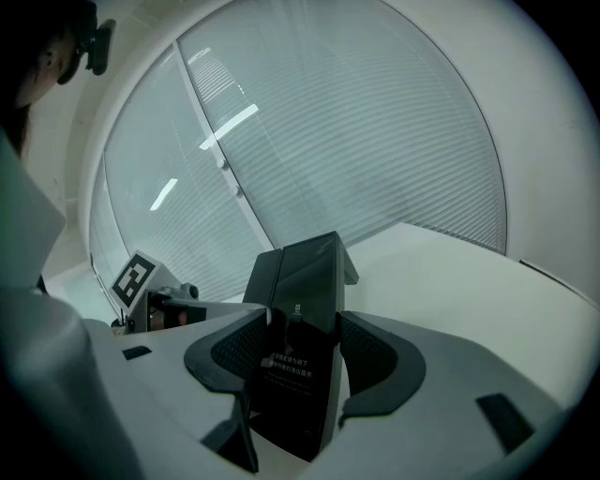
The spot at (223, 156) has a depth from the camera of 39.7 cm.
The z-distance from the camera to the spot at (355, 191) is 40.2 cm.
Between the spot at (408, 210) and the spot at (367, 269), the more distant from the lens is the spot at (408, 210).
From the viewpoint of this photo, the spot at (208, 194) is 44.5 cm away.
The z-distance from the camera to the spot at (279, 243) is 47.0 cm.
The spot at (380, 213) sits 41.0 cm from the camera.
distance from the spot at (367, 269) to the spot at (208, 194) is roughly 54.4 cm
